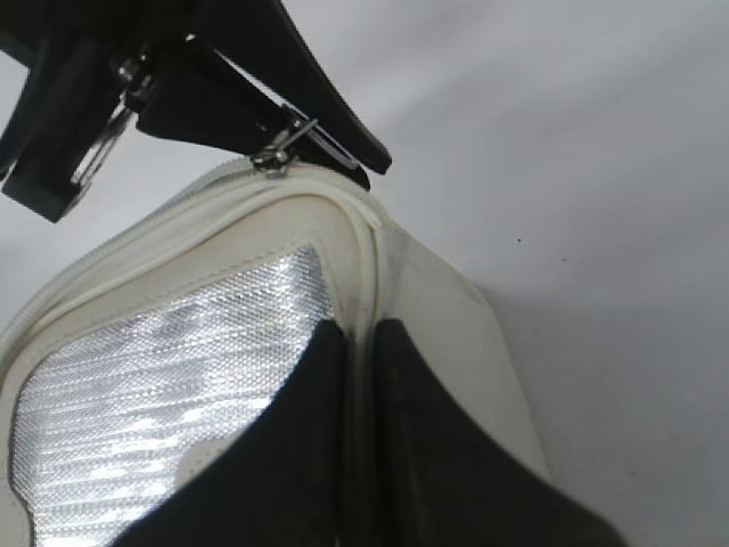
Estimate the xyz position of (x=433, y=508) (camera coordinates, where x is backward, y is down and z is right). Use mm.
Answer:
(-60, 27, 7)

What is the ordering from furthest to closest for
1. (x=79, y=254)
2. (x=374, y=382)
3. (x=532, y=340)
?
(x=79, y=254), (x=532, y=340), (x=374, y=382)

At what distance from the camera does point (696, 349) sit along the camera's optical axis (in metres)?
0.198

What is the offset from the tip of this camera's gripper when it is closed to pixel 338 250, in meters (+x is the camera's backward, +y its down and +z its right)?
(-0.007, -0.026, -0.005)

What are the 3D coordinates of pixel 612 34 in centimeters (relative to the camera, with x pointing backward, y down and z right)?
(-24.9, -9.7, 10.8)

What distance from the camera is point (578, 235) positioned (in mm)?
228

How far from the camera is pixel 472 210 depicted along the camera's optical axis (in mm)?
250

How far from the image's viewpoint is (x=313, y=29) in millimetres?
330

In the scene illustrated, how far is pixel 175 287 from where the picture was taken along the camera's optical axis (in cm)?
14.6

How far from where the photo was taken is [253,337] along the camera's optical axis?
135 millimetres

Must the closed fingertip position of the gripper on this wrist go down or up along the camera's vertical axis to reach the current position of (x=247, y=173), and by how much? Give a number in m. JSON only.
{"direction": "up", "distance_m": 0.046}

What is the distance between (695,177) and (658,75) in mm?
49

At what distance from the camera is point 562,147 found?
0.795 feet

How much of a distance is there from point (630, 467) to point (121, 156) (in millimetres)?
333

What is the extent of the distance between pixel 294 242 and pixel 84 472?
0.085 m

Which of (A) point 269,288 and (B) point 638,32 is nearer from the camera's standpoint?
(A) point 269,288

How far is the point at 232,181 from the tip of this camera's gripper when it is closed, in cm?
6.0

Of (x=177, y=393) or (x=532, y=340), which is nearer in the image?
(x=177, y=393)

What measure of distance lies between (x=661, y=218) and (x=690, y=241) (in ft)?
0.044

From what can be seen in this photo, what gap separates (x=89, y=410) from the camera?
6.01 inches

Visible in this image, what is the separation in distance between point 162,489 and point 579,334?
0.508 feet

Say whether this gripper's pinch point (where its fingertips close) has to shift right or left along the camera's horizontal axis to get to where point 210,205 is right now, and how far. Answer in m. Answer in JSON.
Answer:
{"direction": "left", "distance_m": 0.040}

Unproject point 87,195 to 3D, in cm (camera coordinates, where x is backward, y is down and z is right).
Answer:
(-36.7, -3.7, -18.2)

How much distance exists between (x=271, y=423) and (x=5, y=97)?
1.587 feet

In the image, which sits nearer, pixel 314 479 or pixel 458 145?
pixel 314 479

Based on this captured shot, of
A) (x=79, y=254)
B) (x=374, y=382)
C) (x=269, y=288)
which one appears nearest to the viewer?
(x=374, y=382)

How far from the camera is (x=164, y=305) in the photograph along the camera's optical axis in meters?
0.147
